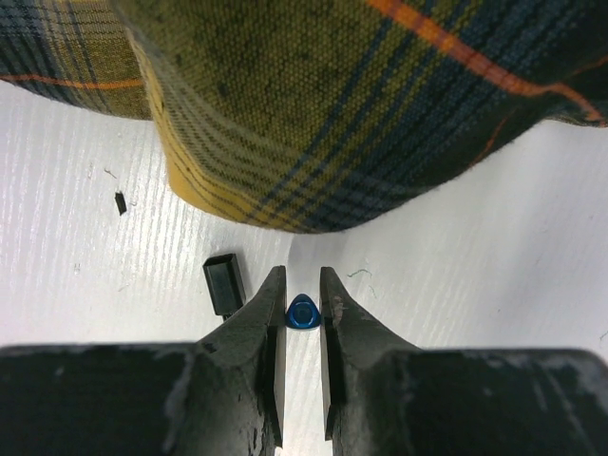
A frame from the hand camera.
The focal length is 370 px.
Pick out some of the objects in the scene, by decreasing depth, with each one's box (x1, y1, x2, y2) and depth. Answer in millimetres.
black rectangular block: [203, 254, 245, 319]; 155 mm
small black fragment: [115, 192, 127, 216]; 154 mm
plaid cloth: [0, 0, 608, 233]; 49 mm

